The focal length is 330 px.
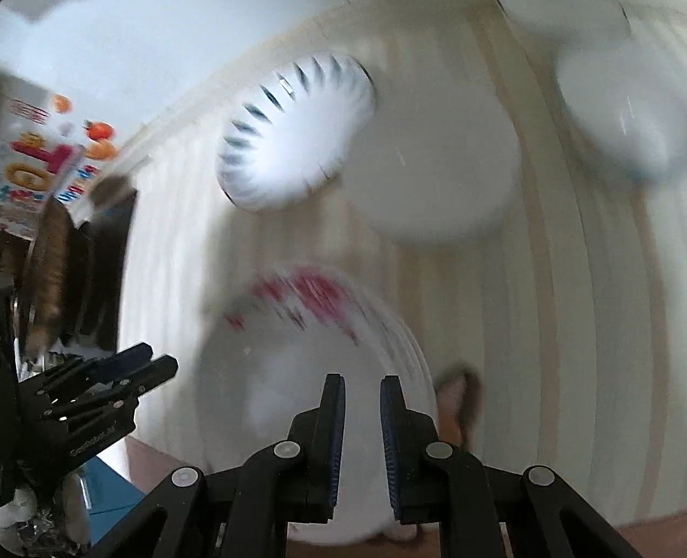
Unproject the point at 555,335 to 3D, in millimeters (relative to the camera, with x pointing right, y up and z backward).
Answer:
(138, -35, -186)

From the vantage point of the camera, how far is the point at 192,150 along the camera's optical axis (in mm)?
421

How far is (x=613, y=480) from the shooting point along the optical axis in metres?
0.142

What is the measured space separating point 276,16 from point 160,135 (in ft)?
0.890

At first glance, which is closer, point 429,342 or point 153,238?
point 429,342

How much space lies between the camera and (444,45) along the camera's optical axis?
0.868ft

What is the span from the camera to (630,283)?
0.541 feet

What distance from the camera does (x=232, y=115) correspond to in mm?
391

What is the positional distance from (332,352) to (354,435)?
63mm

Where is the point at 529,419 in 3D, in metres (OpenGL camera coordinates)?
(0.122, -0.092, -0.184)

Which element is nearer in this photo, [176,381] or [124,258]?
[176,381]

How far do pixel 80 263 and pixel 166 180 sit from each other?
20.0cm

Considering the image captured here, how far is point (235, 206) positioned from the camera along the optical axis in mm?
346

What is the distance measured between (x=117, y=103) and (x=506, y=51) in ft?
1.643

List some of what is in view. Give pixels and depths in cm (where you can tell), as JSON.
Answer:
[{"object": "small white dish", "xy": [564, 8]}, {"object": "plain white plate", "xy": [434, 176]}, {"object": "colourful printed box", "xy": [38, 160]}, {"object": "white bowl", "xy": [634, 116]}, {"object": "cream striped tablecloth", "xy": [607, 338], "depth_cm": 16.8}]

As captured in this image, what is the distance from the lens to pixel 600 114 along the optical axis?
18.7 centimetres

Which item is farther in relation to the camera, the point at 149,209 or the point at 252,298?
the point at 149,209

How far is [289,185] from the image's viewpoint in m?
0.315
